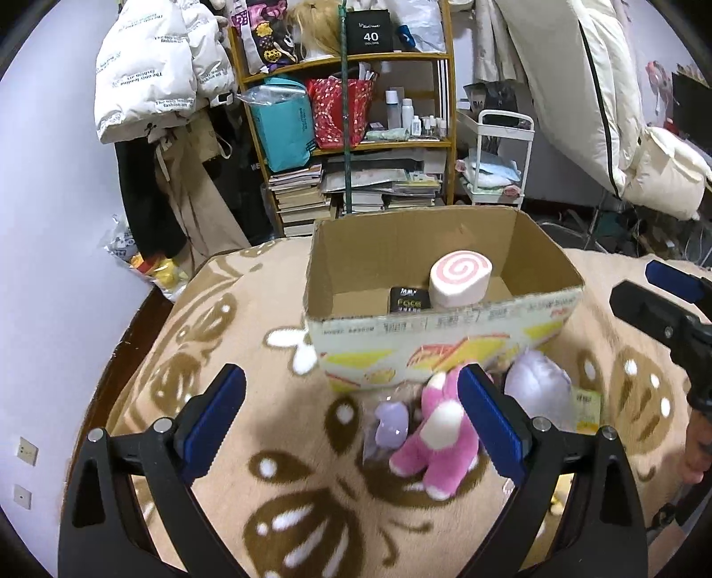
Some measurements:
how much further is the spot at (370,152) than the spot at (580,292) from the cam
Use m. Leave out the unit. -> 0.706
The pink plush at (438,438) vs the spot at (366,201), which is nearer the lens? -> pink plush at (438,438)
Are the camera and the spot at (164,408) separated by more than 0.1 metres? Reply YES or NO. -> YES
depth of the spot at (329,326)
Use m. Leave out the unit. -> 0.183
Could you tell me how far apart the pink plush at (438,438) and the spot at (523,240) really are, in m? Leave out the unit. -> 0.238
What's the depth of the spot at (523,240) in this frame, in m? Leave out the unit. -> 0.276
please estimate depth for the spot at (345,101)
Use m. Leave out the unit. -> 0.680
